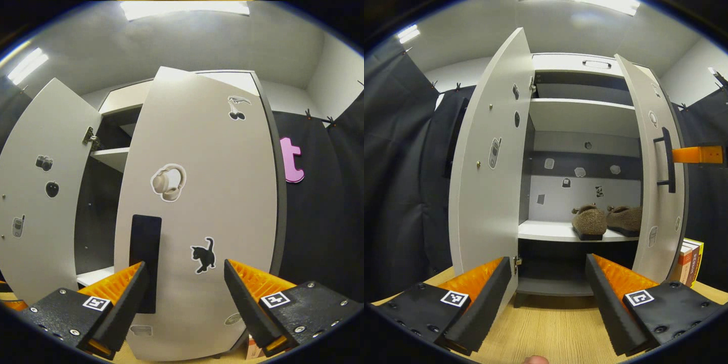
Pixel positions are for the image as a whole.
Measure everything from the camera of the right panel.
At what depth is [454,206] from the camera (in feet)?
0.511

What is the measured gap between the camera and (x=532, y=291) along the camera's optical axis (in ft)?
1.379

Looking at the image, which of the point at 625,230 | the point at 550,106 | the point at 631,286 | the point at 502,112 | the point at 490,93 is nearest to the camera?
the point at 631,286

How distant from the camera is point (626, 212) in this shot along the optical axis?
0.386 metres

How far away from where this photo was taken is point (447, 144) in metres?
0.882

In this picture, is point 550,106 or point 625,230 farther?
point 550,106

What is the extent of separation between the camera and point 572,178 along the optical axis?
2.309 ft

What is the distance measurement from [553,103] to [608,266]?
21.06 inches

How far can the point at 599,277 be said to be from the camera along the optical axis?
0.333 feet

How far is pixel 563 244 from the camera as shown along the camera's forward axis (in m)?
0.641

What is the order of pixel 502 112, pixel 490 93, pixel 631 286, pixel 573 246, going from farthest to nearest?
pixel 573 246 > pixel 502 112 > pixel 490 93 > pixel 631 286

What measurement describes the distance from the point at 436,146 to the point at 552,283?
1.049 meters

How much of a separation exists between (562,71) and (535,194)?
1.958 ft

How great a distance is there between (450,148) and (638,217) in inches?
41.10

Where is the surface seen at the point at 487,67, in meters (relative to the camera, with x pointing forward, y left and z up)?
(0.189, 0.097, 0.215)

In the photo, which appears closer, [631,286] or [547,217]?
[631,286]

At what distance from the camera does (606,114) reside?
0.518 m

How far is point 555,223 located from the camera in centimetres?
61.5

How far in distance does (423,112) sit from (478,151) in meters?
1.011

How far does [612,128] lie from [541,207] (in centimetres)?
50.5

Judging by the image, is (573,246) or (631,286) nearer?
(631,286)

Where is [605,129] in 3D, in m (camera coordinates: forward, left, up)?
(0.642, -0.260, 0.264)

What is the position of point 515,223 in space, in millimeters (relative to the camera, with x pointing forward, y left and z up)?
(390, 76, -119)
